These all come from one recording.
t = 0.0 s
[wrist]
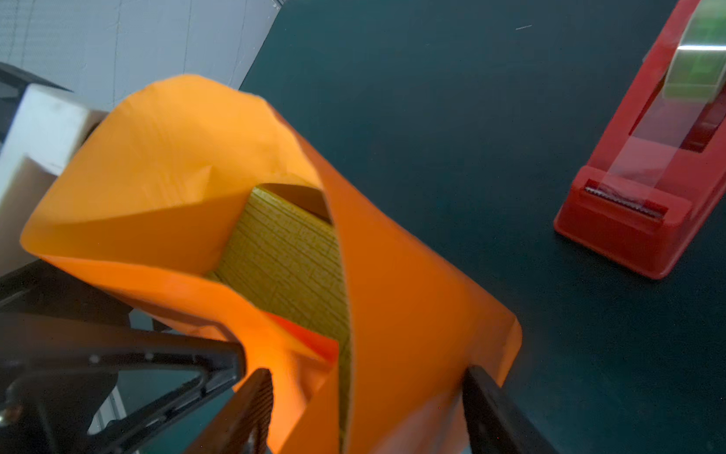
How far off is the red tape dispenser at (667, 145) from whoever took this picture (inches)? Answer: Its depth is about 5.6 inches.
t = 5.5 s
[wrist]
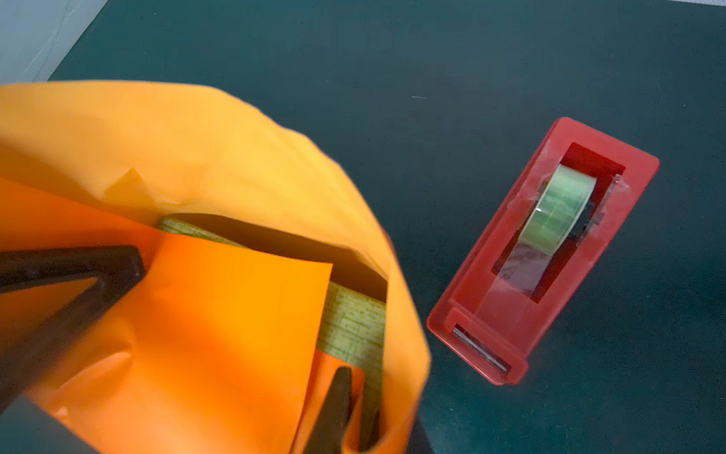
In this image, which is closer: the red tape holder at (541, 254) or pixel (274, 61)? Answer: Closer: the red tape holder at (541, 254)
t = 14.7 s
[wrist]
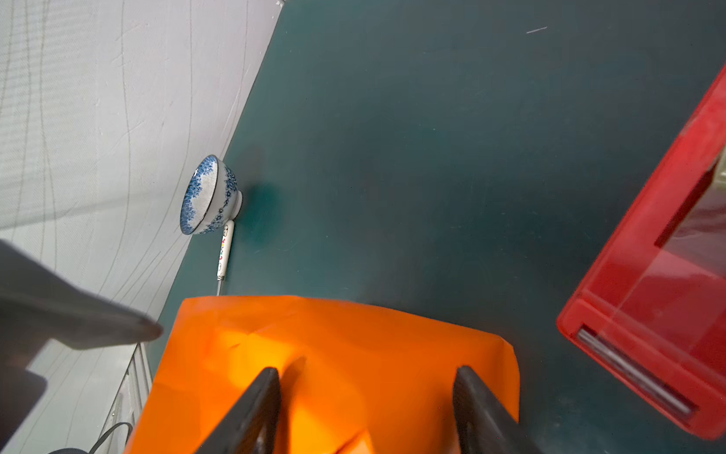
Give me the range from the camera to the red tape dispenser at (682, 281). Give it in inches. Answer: Around 3.9 inches.
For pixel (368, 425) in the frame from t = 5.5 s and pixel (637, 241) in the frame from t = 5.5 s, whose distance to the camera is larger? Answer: The more distant is pixel (637, 241) in the frame from t = 5.5 s.
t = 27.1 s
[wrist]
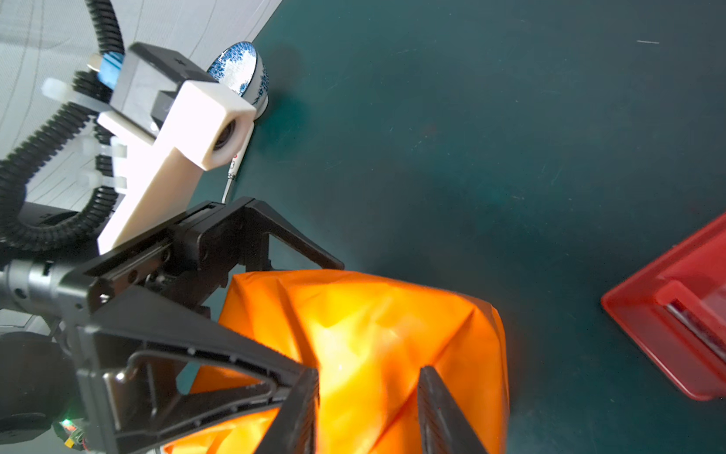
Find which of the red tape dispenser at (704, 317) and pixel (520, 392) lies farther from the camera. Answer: Pixel (520, 392).
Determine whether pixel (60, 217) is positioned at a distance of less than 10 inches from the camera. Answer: yes
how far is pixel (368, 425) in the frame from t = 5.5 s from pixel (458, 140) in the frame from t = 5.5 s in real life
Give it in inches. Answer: They're about 9.2 inches apart.
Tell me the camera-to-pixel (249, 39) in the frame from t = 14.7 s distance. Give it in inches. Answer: 22.9 inches from the camera.
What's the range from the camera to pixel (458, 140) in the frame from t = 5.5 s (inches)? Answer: 10.3 inches or so.
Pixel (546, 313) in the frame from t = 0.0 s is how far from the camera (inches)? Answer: 7.6 inches from the camera.
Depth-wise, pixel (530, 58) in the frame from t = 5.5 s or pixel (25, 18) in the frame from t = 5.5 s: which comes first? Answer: Pixel (530, 58) in the frame from t = 5.5 s is closest.
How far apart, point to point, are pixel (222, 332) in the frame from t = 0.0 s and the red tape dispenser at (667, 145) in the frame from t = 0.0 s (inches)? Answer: About 9.0 inches apart.
